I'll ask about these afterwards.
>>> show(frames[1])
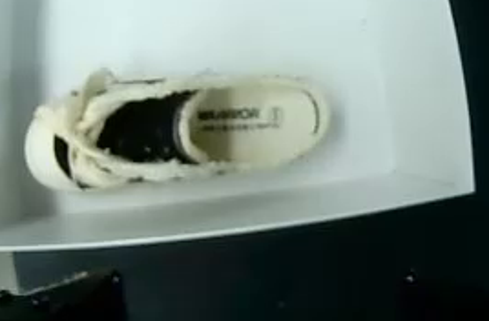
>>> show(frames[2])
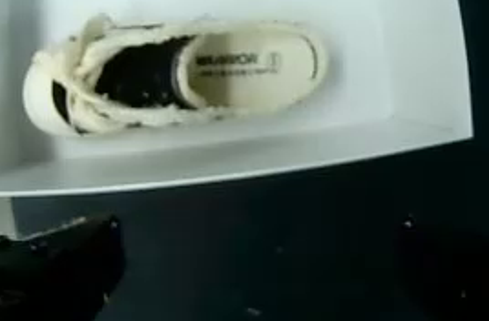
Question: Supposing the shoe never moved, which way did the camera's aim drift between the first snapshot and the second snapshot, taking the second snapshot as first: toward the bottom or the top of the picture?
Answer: the top

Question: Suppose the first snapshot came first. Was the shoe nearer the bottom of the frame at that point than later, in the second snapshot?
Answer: yes

